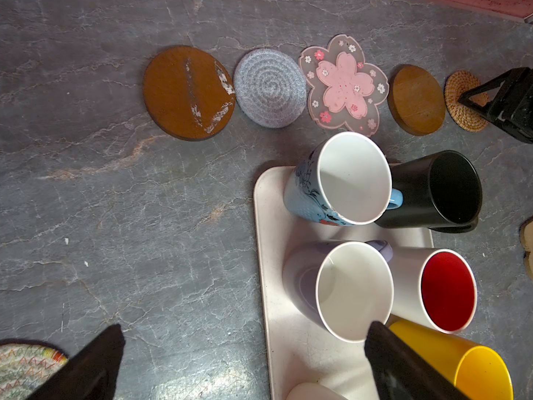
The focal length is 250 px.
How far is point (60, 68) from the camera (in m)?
0.272
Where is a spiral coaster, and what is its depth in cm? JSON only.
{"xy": [270, 82], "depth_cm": 33.4}
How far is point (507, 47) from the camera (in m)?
0.500
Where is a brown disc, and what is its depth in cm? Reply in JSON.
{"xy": [416, 101], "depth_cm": 39.7}
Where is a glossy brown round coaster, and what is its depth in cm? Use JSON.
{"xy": [187, 82], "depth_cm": 29.7}
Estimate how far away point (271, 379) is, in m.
0.282
